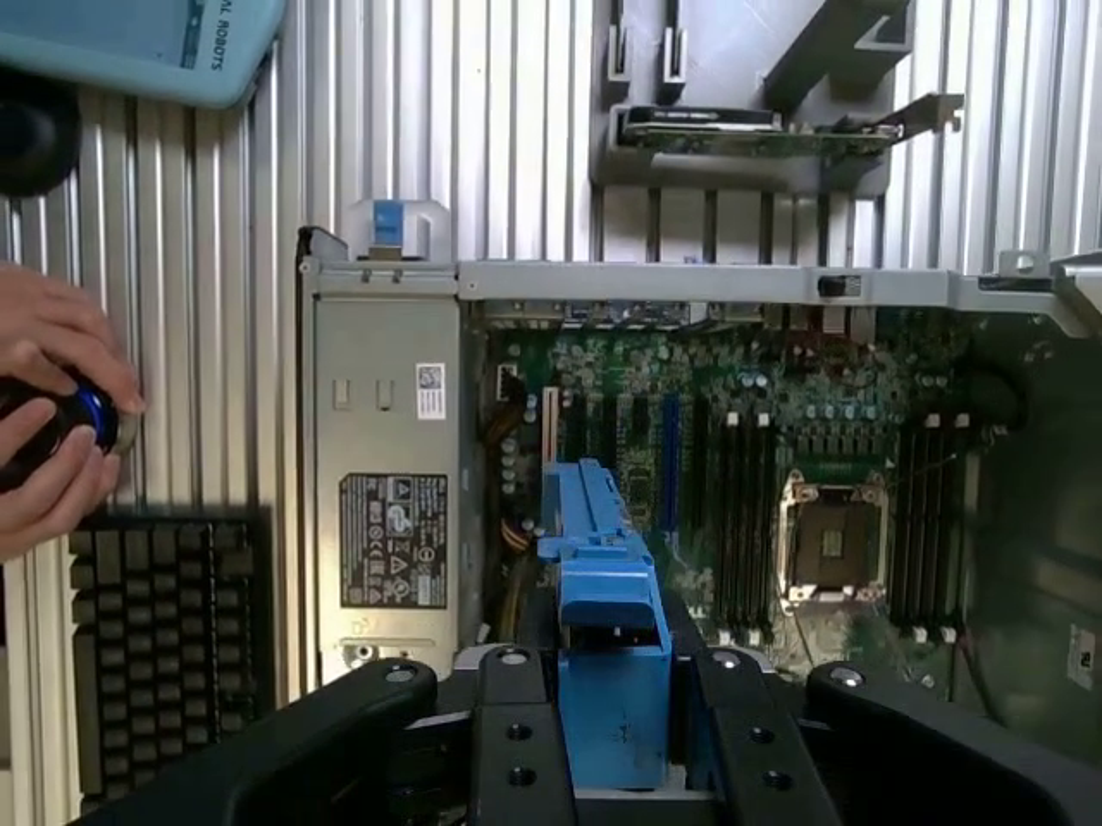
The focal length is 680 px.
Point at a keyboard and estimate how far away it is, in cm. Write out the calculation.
Location: (166, 647)
Edges: (75, 664), (267, 654)
Size in the image = √((267 - 75)² + (664 - 654)²) = 192 px
Physical size ≈ 12.5 cm
Depth = focal length · physical size / size in the image = 680 · 12.5 / 192 = 44.3 cm
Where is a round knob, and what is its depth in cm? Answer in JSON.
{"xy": [69, 420], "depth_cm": 43.4}
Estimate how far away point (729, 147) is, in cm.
42.2
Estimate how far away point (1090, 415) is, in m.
0.354
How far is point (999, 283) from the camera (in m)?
0.325
